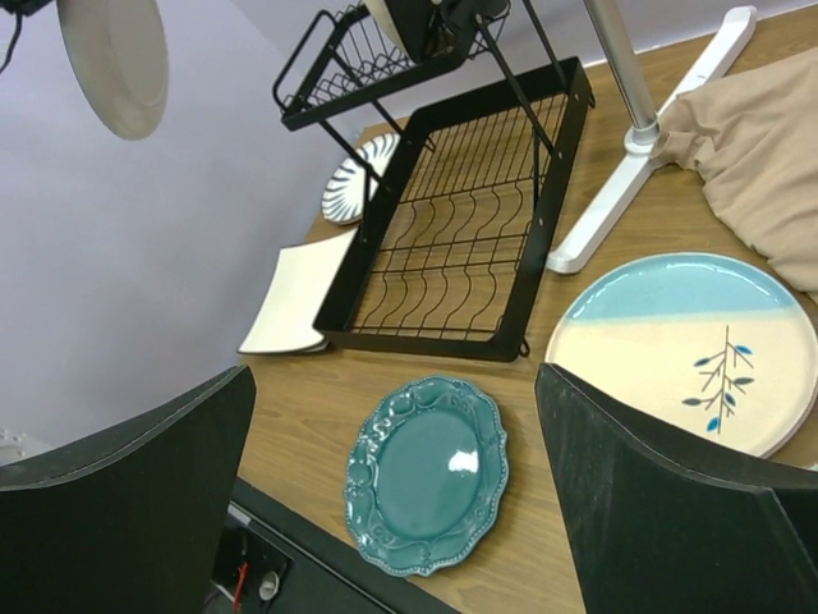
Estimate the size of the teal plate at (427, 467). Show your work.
Actual size ≈ 19.9 cm
Opposite edges: (426, 377), (426, 574)
Size in the image = 574 - 377 = 197 px
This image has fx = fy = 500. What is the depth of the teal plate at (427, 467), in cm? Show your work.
Depth = focal length * actual size / size in the image = 500 * 19.9 / 197 = 50.5 cm
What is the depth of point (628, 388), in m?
0.433
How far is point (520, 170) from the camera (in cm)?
67.1
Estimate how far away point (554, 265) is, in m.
0.540
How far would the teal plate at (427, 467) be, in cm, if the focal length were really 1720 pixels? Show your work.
Depth = focal length * actual size / size in the image = 1720 * 19.9 / 197 = 173.7 cm
